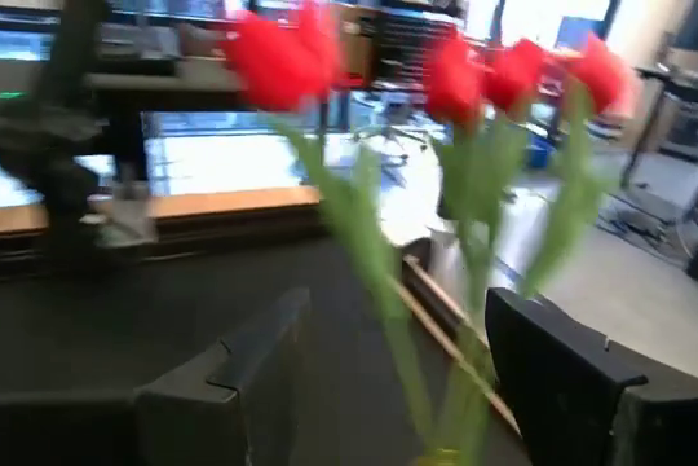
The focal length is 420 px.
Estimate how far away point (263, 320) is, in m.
0.084
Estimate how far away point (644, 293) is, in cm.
215.0
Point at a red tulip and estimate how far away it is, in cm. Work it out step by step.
Pixel: (454, 71)
Edges: (425, 76), (481, 80)
Span in pixels = sqrt((481 - 425)**2 + (80 - 76)**2) = 56 px
Physical span ~ 2.6 cm
Depth = focal length * physical span / span in pixels = 420 * 2.6 / 56 = 19.5 cm
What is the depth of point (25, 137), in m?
0.410
